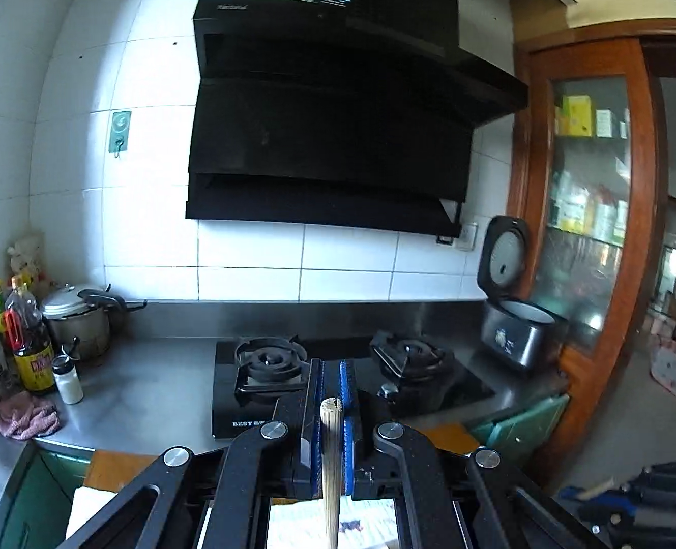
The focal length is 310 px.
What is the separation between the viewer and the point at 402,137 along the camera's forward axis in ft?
2.926

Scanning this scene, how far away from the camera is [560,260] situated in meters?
1.014

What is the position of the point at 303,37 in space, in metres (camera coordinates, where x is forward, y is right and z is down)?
(0.572, -0.077, -0.552)

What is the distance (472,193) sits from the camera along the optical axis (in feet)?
3.726

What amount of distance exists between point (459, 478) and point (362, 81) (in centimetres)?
92.8

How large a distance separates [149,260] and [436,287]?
1.036 m

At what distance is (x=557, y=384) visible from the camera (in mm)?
838

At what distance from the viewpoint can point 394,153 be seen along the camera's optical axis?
90.2cm

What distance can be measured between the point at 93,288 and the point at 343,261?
0.795m

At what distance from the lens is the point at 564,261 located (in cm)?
99.8

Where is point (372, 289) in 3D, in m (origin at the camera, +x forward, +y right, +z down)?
(1.113, 0.123, 0.053)

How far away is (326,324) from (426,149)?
2.202 ft

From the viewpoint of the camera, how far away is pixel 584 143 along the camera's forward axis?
0.855 meters

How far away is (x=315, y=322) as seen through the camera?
1.045 m

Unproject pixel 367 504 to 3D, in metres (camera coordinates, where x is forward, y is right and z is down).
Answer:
(0.408, 0.050, 0.372)

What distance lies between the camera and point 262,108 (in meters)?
0.751

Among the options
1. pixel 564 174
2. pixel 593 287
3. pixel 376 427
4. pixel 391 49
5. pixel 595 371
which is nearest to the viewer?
pixel 376 427

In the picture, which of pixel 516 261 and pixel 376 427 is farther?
pixel 516 261

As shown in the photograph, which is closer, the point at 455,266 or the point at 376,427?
the point at 376,427

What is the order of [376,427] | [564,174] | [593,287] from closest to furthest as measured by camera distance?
[376,427] < [593,287] < [564,174]

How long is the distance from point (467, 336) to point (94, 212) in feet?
4.674

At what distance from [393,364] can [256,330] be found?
17.72 inches

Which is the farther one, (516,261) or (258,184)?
(516,261)
